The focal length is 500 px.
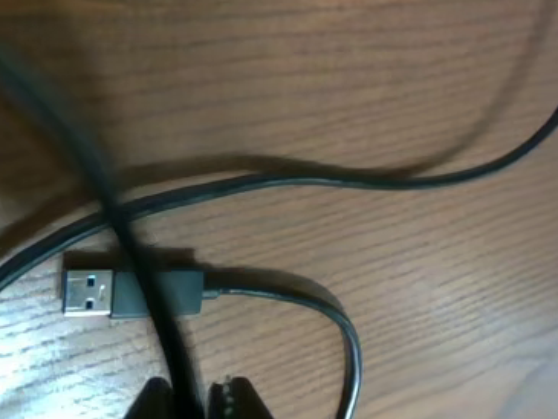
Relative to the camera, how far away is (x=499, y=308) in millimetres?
249

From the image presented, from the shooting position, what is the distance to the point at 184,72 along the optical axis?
0.133 m

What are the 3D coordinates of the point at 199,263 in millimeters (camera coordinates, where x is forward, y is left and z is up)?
(149, 24, -16)

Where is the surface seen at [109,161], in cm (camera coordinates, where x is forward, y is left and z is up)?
(12.6, 4.4, 1.3)

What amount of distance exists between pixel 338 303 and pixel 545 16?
14.1 centimetres

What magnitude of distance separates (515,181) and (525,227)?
0.026 meters

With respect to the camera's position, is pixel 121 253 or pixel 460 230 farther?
pixel 460 230

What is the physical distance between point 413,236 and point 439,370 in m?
0.073

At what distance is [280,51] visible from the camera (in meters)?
0.149

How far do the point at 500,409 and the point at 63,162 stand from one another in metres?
0.258

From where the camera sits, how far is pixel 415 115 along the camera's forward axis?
0.187 meters

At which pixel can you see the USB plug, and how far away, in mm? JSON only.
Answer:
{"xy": [92, 289], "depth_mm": 128}

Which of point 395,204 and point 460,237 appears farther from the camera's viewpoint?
point 460,237

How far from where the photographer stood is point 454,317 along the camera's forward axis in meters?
0.231

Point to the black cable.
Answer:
(265, 291)

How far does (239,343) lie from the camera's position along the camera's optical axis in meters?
0.165

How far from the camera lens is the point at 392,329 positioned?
208 millimetres

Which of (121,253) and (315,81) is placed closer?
(121,253)

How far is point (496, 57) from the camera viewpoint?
206 millimetres
